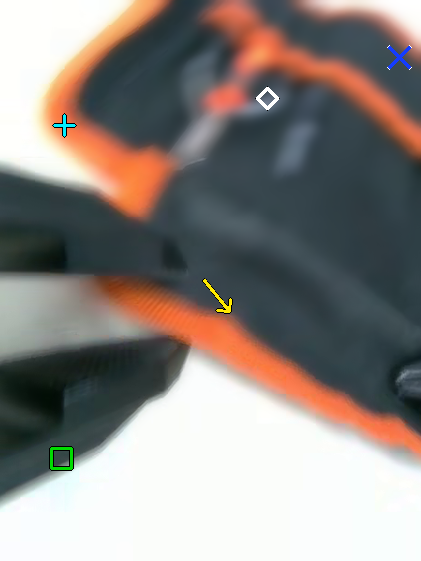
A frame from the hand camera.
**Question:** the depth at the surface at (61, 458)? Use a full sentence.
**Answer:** The image puts the surface at (61, 458) at a depth of 6.1 cm.

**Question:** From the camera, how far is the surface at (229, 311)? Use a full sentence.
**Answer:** The distance between the lens and the surface at (229, 311) is 11.1 cm.

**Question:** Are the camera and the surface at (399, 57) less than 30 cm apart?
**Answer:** Yes.

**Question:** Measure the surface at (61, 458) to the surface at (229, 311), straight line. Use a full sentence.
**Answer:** The Euclidean distance from the surface at (61, 458) to the surface at (229, 311) measures 6.3 cm.

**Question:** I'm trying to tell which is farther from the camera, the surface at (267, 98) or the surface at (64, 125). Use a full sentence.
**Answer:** Between the surface at (267, 98) and the surface at (64, 125), the one lying at greater depth is the surface at (267, 98).

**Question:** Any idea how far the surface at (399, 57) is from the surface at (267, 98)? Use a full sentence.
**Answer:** The 3D distance between the surface at (399, 57) and the surface at (267, 98) comes to 9.6 cm.

